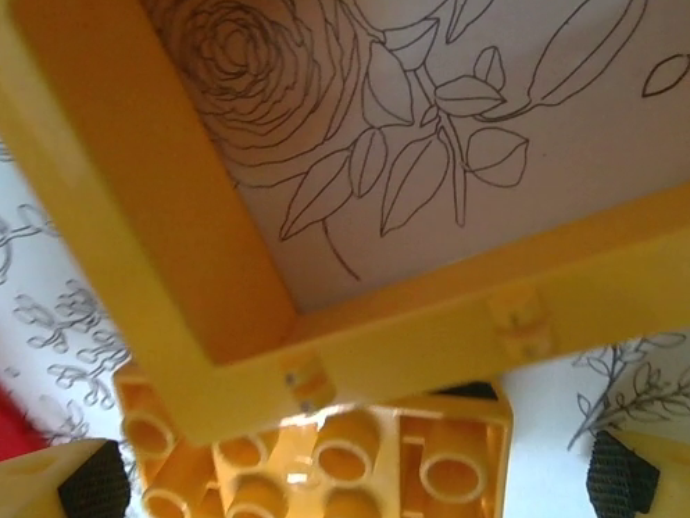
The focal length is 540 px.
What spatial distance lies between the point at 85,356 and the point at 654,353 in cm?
10.9

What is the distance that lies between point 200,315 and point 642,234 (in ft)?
0.16

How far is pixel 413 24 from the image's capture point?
7.4cm

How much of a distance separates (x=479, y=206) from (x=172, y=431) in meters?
0.06

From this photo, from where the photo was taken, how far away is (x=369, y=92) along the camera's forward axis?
0.08m

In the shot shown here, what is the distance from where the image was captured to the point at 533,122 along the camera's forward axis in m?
0.08

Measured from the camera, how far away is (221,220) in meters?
0.08

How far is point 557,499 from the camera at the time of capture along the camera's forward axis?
102 millimetres

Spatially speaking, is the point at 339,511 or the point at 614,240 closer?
the point at 614,240

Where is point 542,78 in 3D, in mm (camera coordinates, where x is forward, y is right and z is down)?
(73, 27, -25)

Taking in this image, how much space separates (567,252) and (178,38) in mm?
64

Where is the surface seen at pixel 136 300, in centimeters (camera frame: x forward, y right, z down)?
(6.3, -2.4, 0.5)

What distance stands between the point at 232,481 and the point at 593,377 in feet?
0.21

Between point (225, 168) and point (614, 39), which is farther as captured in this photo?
point (225, 168)

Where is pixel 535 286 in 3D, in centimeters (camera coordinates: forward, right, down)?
(5.2, 1.8, 0.3)

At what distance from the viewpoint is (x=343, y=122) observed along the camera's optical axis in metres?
0.08

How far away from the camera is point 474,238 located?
85 millimetres

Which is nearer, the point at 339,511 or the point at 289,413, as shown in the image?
the point at 289,413

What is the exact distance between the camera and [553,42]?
7.1 centimetres

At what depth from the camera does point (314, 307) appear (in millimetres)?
97
